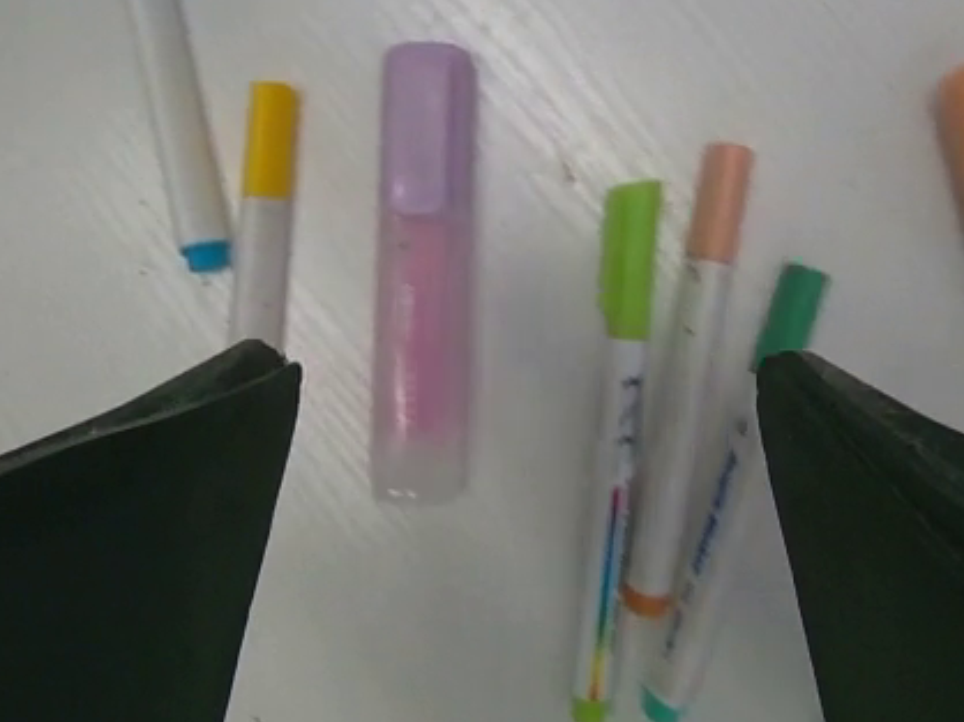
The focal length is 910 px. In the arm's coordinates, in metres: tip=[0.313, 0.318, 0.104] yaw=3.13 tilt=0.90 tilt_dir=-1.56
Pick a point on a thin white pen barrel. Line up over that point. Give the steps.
Thin white pen barrel: at (614, 457)
Going straight down, the gripper lands at: (539, 328)
Offset right in the picture ~ 0.019 m
Offset up in the picture ~ -0.033 m
Picture right, in the arm's axes = (cos(yaw), sin(yaw)) = (cos(3.13), sin(3.13)) = (-1.000, 0.012)
Picture up, in the arm's axes = (-sin(yaw), cos(yaw)) = (-0.012, -1.000)
Move = offset right * picture right + offset up * picture up = 0.019 * (-1.000, 0.012) + (-0.033) * (-0.012, -1.000) = (-0.019, 0.033) m
Goal = tip + move = (0.313, 0.318) + (-0.019, 0.033) = (0.294, 0.351) m
Length of the move = sqrt((-0.019)**2 + 0.033**2) = 0.038 m
Lined up before the move (within 0.02 m)? 0.038 >= 0.02, so no
